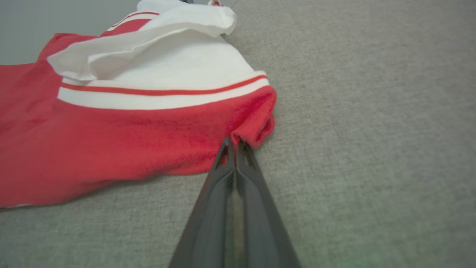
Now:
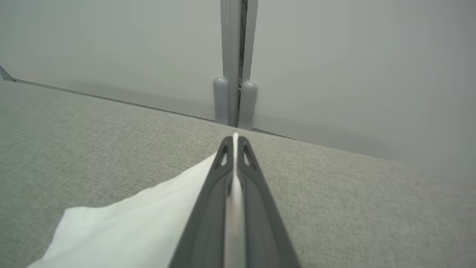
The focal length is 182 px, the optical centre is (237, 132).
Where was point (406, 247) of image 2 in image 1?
out of view
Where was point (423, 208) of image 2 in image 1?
out of view
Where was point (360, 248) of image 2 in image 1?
out of view
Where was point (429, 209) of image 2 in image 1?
out of view
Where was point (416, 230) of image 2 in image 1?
out of view
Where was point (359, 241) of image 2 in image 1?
out of view
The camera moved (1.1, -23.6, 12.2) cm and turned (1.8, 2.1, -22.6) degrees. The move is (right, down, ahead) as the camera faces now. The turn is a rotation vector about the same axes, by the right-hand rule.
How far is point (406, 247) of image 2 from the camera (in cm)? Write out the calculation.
Match in image 1: out of view, so can't triangulate
Depth by eye ~ 13.0 cm
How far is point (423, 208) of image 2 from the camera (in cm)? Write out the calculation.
Match in image 1: out of view, so can't triangulate
Depth by eye ~ 15.4 cm
